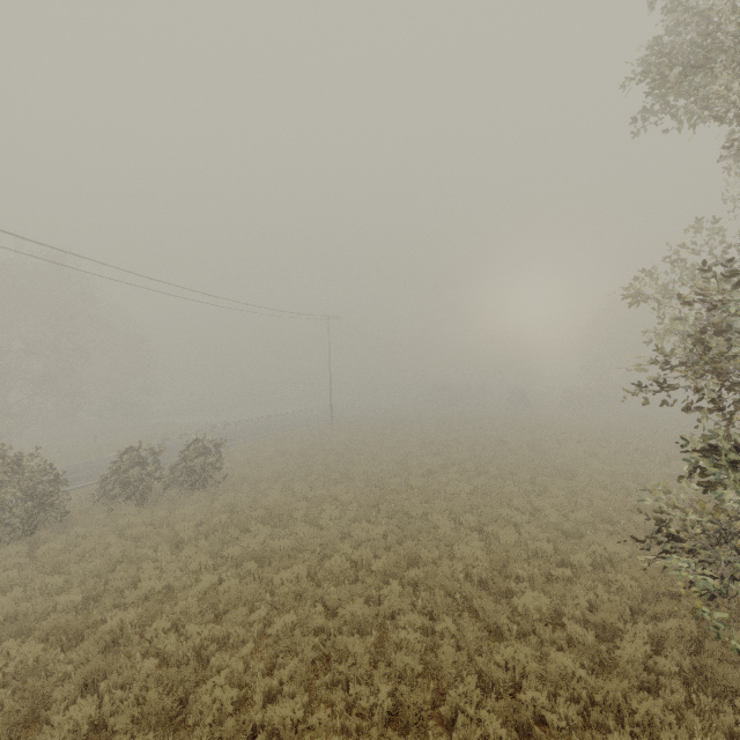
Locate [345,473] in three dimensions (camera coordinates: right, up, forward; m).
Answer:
(-1.37, -5.71, 20.42)

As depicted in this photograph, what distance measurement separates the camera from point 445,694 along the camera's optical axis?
644cm

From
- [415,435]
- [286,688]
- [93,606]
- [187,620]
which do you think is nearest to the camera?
[286,688]

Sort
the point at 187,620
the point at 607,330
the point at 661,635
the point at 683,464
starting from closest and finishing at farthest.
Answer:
1. the point at 661,635
2. the point at 187,620
3. the point at 683,464
4. the point at 607,330

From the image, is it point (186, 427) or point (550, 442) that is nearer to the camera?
point (550, 442)

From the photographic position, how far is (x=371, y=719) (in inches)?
237

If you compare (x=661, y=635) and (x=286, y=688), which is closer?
(x=286, y=688)

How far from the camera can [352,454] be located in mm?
24469

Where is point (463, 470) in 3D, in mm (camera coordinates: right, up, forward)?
(5114, -5495, 20328)

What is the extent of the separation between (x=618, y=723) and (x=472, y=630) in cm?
257

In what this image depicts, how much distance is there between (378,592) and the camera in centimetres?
916

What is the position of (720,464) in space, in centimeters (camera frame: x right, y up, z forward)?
(515, -138, 543)

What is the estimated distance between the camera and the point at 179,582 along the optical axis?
991cm

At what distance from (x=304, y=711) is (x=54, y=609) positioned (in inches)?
301

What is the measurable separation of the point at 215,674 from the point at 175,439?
34496 millimetres

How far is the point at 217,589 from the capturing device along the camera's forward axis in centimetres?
982

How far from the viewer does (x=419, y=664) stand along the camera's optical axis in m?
7.00

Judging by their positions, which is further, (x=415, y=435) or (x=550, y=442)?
(x=415, y=435)

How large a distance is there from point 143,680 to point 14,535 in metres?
10.3
